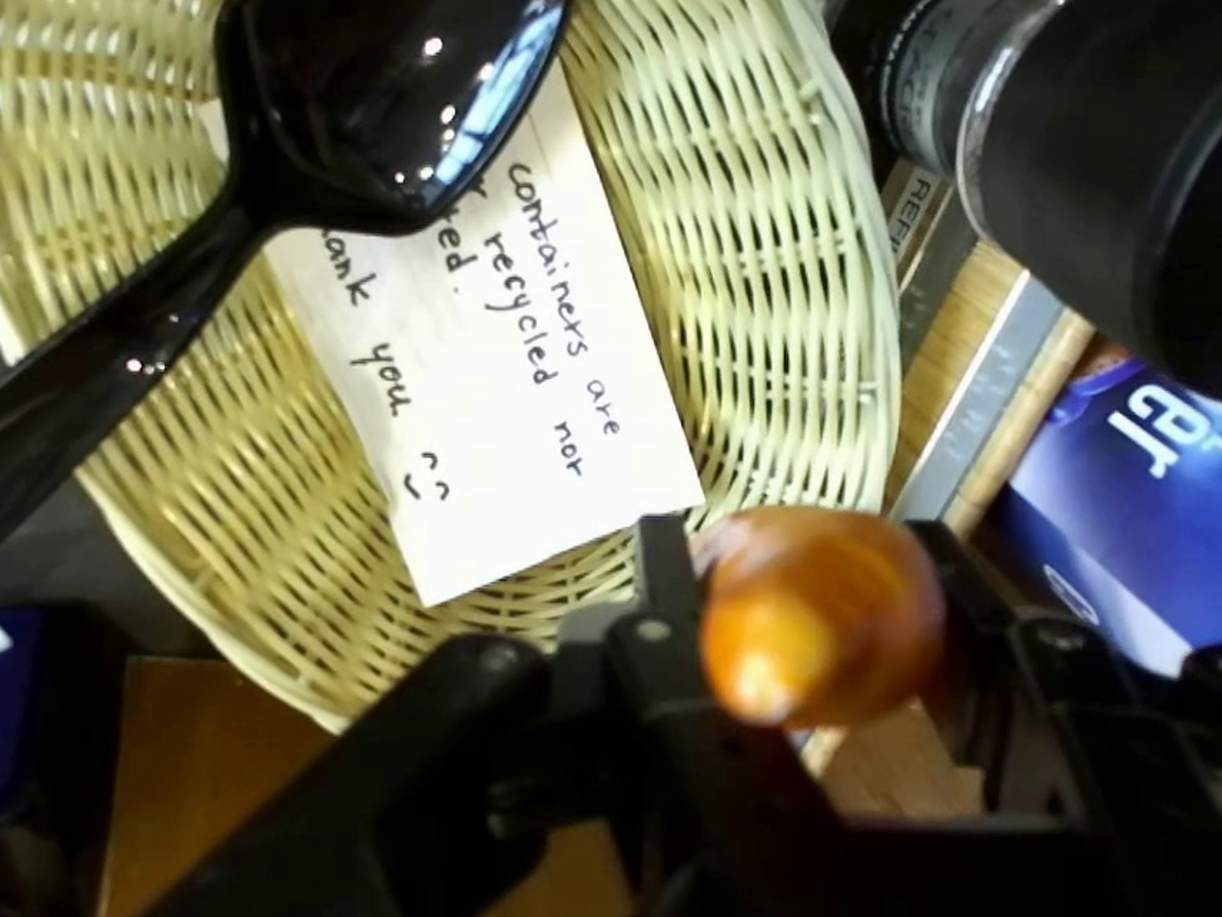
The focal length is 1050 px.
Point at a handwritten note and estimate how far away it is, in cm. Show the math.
Location: (551, 392)
Edges: (337, 395), (633, 280)
Apparent size = √((633 − 337)² + (395 − 280)²) = 318 px
Real size ≈ 8.0 cm
Depth = focal length × real size / apparent size = 1050 × 8.0 / 318 = 26.4 cm
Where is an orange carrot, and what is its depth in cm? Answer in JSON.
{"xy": [824, 614], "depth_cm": 11.8}
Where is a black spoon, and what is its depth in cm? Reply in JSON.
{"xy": [394, 77], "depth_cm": 21.0}
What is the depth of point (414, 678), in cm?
11.8
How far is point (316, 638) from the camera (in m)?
0.262
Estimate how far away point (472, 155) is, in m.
0.222
